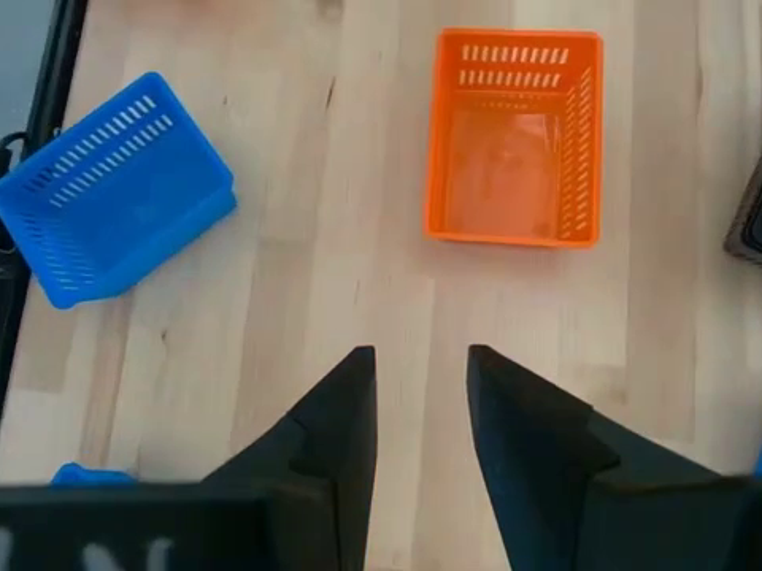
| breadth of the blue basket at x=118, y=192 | 15.2 centimetres |
